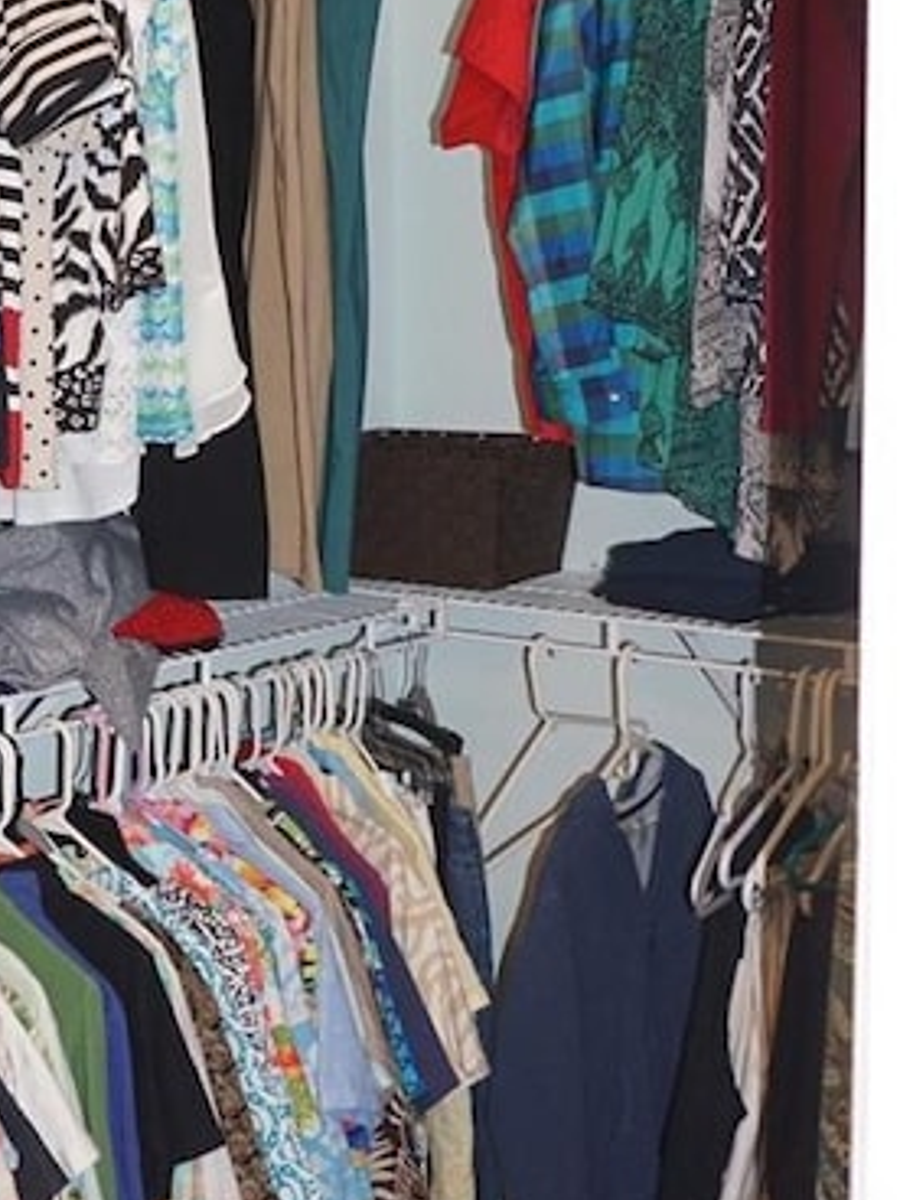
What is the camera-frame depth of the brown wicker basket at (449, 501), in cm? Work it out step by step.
Edges: (354, 513), (570, 513)
Real size across the view: about 30.0 cm
Size in the image = 570 - 354 = 216 px
Focal length: about 2150 px
Depth = focal length * real size / size in the image = 2150 * 30.0 / 216 = 298.6 cm
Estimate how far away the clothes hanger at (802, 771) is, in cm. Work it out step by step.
Edges: (804, 666), (804, 881)
Real size across the view: about 27.2 cm
Size in the image = 881 - 666 = 215 px
Depth = focal length * real size / size in the image = 2150 * 27.2 / 215 = 272.0 cm
